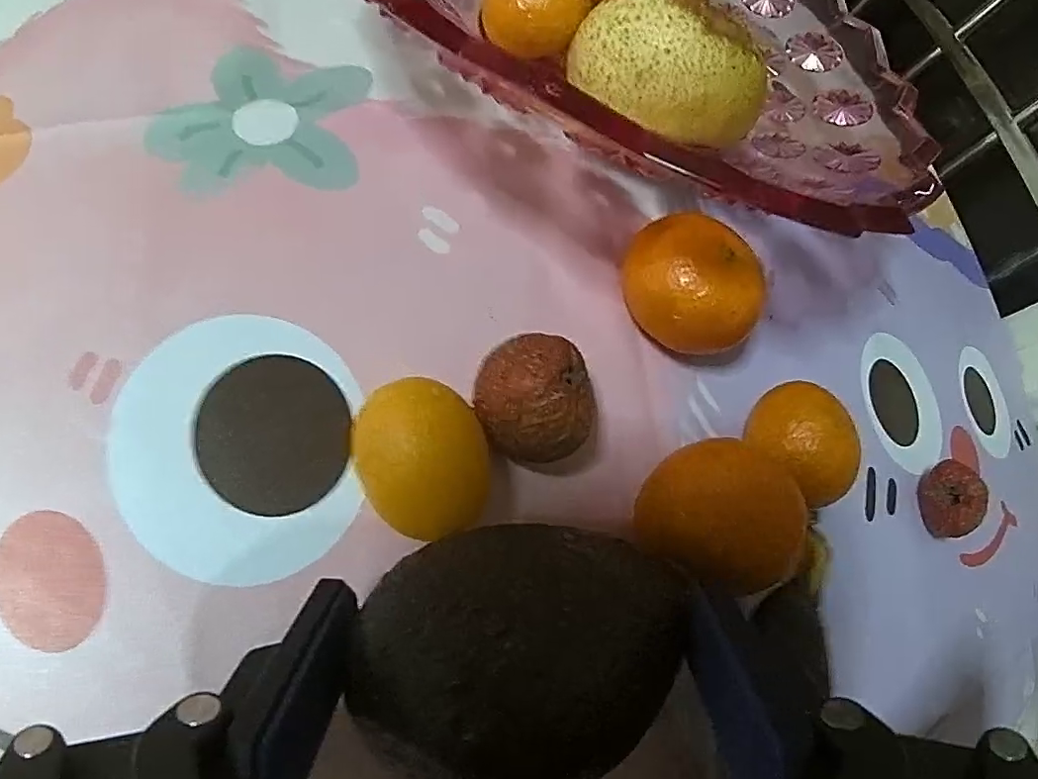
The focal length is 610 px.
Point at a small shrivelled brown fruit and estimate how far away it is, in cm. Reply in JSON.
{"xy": [535, 406], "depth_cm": 14.0}
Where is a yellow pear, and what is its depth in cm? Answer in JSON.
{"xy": [667, 62], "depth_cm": 15.6}
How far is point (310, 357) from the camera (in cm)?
15.0
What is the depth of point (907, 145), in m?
0.187
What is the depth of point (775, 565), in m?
0.138
